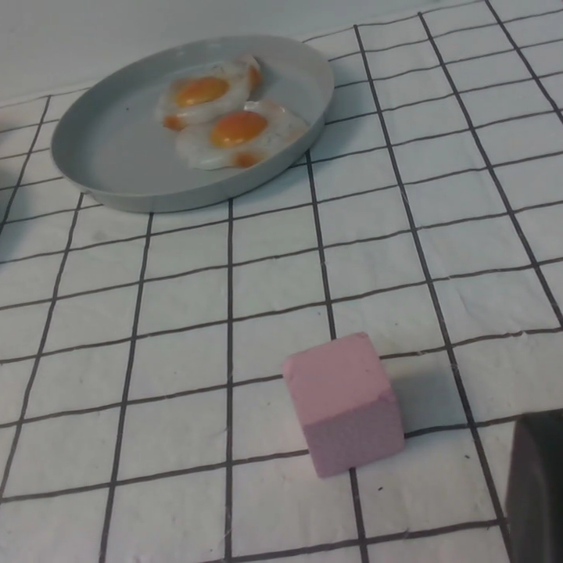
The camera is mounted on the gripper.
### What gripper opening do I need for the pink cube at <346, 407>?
Approximately 1.3 inches.

